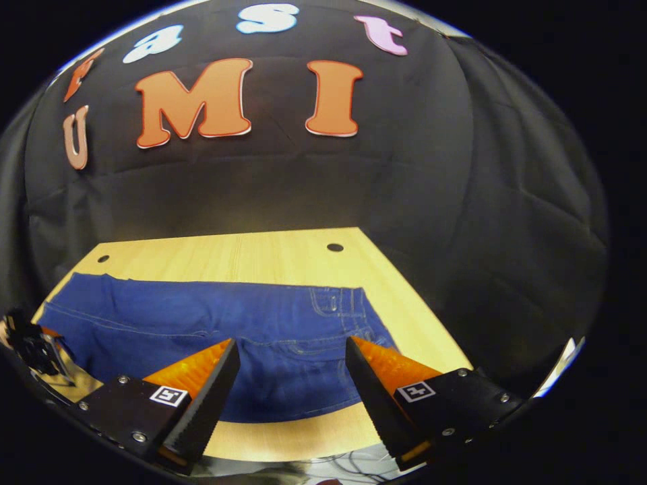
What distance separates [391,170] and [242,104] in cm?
47.8

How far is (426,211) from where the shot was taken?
26.32 inches

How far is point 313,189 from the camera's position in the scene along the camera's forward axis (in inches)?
23.87

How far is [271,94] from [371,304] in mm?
601

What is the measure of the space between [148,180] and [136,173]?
2.01 inches

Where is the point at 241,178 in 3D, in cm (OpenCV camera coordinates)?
(-21.4, -20.0, 52.6)

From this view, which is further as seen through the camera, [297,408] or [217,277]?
[217,277]

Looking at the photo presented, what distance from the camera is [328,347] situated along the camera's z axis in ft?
1.03

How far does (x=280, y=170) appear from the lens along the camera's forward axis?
543mm

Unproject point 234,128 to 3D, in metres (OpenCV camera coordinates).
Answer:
(-0.207, -0.326, 0.434)

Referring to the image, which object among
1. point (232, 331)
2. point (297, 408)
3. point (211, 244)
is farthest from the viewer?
point (211, 244)

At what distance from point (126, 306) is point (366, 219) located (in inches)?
29.41

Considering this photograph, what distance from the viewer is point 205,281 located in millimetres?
422

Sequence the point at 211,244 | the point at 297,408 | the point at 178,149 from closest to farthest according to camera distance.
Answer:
the point at 297,408, the point at 178,149, the point at 211,244

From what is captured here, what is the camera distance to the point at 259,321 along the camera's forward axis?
34.9 cm

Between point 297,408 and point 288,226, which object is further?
point 288,226

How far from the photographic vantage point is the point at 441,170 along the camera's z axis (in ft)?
1.97

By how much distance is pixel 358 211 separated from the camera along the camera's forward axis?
69.5 cm

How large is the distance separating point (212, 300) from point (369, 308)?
31.7 cm

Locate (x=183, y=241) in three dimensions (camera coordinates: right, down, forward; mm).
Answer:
(-438, -6, 578)

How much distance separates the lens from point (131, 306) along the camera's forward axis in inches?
11.63

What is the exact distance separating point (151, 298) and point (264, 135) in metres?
0.52
